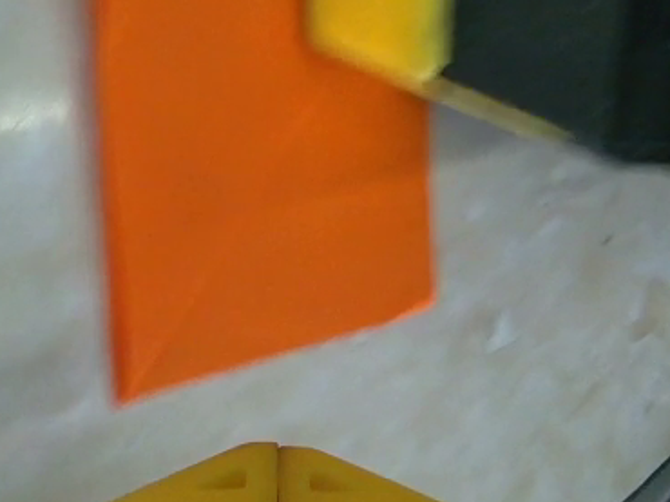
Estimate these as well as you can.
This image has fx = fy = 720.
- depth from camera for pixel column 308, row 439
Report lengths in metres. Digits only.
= 0.178
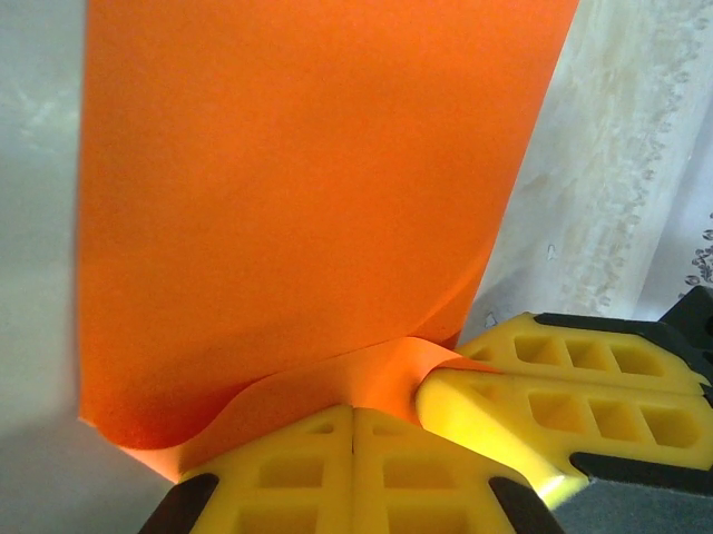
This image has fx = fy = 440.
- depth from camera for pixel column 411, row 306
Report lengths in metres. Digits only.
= 0.099
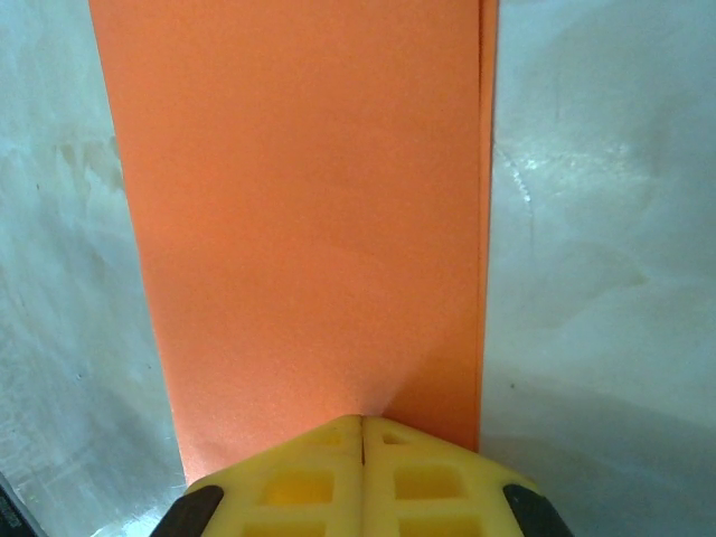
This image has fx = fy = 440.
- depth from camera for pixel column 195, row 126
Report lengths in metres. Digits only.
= 0.101
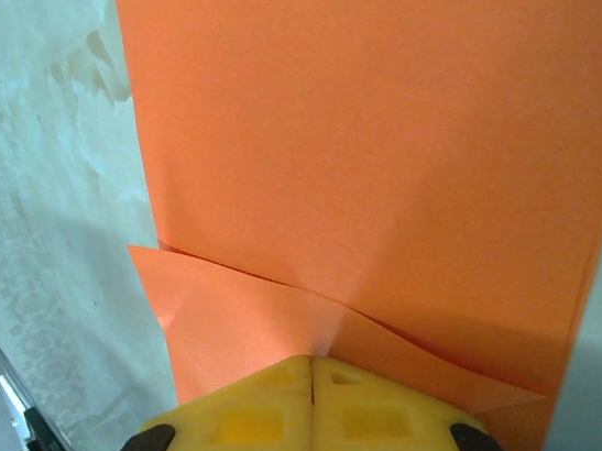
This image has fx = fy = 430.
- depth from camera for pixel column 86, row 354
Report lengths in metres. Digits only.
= 0.236
